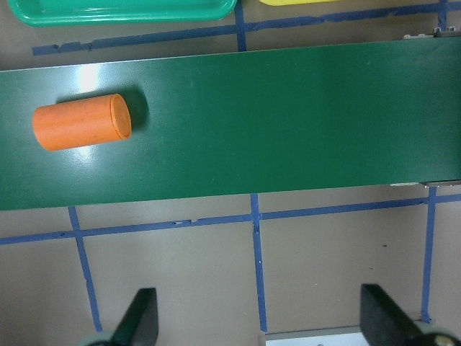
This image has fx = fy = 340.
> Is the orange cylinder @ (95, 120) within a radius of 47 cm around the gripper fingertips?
yes
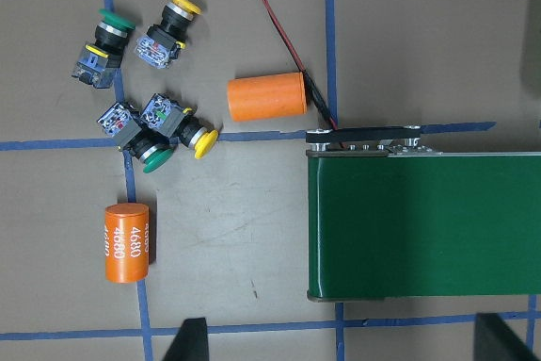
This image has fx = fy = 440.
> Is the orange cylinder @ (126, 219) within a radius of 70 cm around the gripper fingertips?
yes
